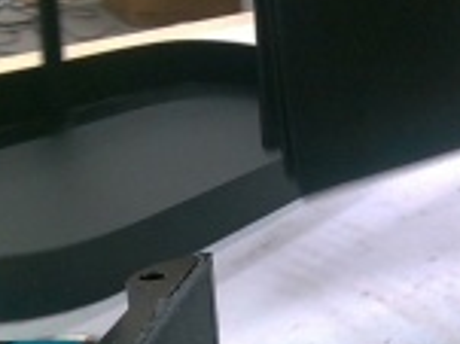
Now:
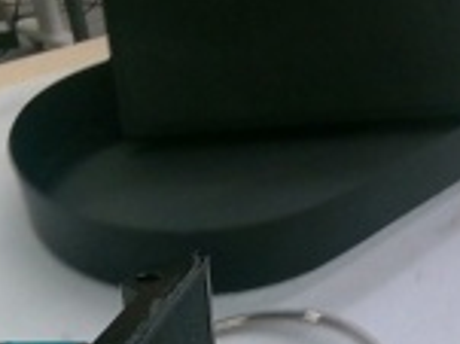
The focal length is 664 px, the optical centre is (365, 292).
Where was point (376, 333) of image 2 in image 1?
out of view
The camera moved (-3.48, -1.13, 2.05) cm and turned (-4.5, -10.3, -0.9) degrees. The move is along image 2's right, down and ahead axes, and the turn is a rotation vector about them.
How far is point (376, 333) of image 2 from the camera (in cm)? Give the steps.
Match in image 1: out of view, so can't triangulate
Depth by eye ~ 23.2 cm
